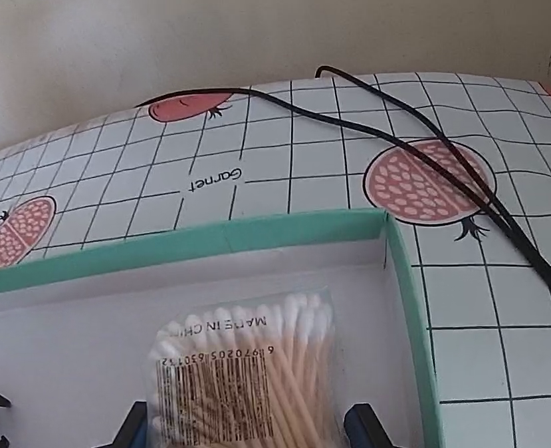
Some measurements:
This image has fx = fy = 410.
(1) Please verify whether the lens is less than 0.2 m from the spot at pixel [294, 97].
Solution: no
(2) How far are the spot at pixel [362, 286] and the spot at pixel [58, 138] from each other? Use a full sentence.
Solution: In the real scene, the spot at pixel [362, 286] and the spot at pixel [58, 138] are separated by 0.277 m, point to point.
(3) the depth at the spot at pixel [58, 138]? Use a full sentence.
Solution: Along the camera's viewing axis, the spot at pixel [58, 138] is 0.303 m out.
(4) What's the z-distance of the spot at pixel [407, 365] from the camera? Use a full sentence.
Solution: From where the picture was taken, the spot at pixel [407, 365] is about 0.125 m away.
